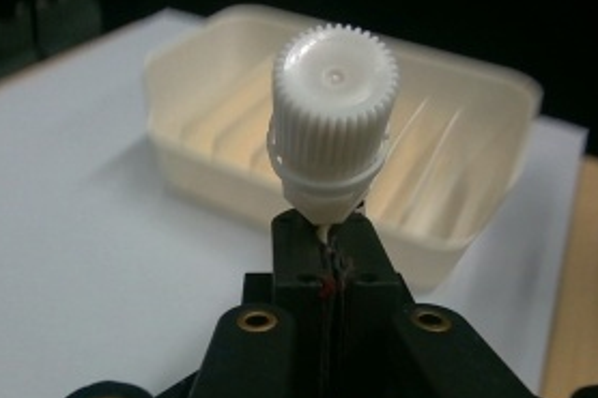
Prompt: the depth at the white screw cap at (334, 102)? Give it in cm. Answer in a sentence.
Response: The distance between the lens and the white screw cap at (334, 102) is 7.9 cm.

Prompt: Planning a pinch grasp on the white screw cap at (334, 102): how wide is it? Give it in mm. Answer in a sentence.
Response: The white screw cap at (334, 102) has a width of 21 mm.

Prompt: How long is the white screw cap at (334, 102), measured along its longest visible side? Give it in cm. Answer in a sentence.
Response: At full length, the white screw cap at (334, 102) measures close to 3.9 cm.

